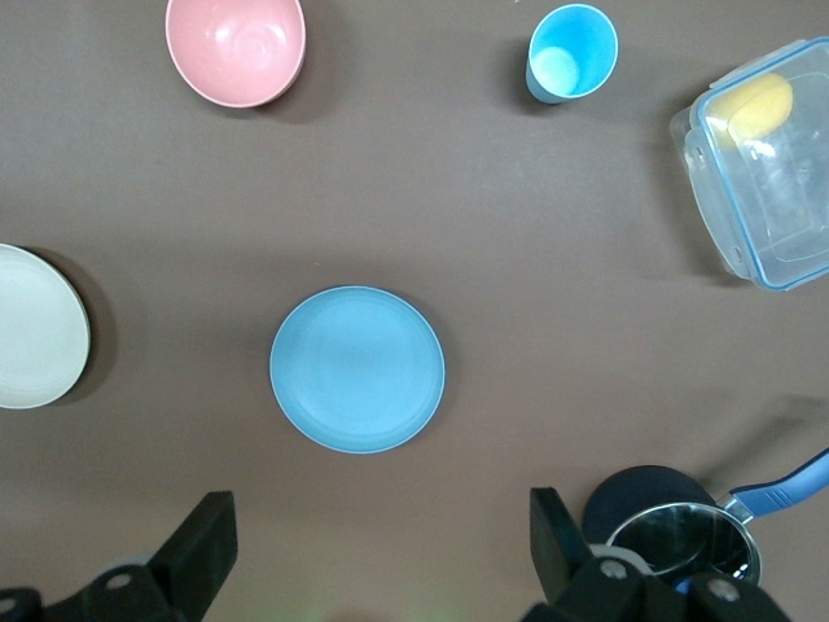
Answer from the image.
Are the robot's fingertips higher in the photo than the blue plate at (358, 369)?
No
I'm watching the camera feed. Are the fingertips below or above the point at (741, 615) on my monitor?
Above
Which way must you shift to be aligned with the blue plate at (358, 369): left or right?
Left
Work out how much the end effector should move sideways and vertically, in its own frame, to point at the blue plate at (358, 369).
Left by 5.5 centimeters and down by 5.6 centimeters
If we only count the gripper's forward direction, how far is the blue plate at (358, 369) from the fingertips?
42.0 centimeters
